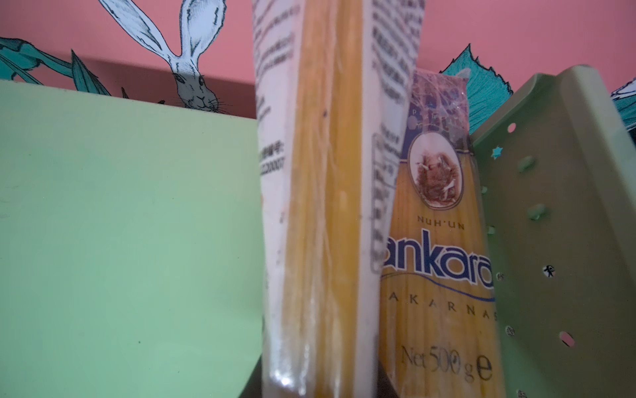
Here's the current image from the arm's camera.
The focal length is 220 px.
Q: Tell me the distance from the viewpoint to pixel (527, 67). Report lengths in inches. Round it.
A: Around 11 inches.
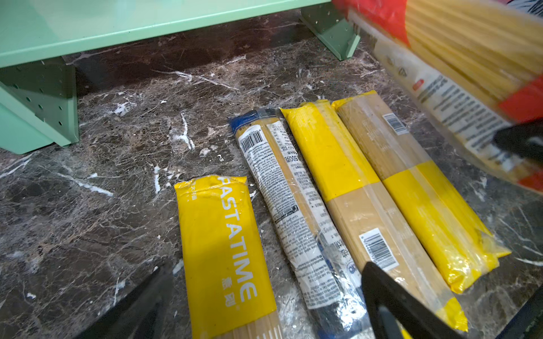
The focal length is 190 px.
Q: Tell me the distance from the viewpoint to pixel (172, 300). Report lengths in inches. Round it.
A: Around 8 inches.
